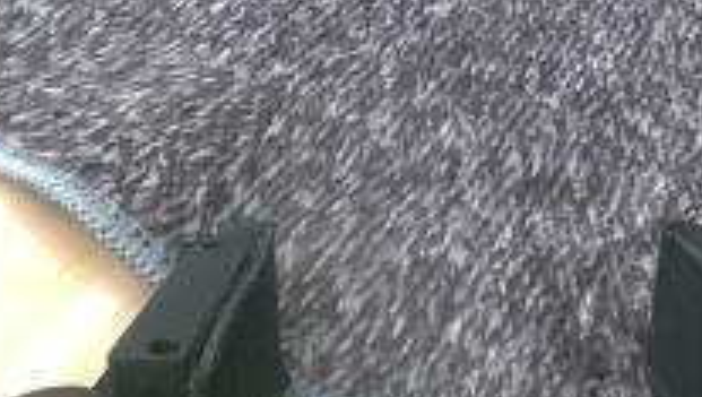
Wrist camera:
the surface at x=59, y=269 distance to camera: 4.7 inches
the surface at x=496, y=134 distance from lens: 4.6 inches
the surface at x=496, y=134 / the surface at x=86, y=35 distance: 3.0 inches
the surface at x=86, y=35 depth estimate: 5.4 inches
camera-to-surface at x=133, y=188 distance: 4.4 inches
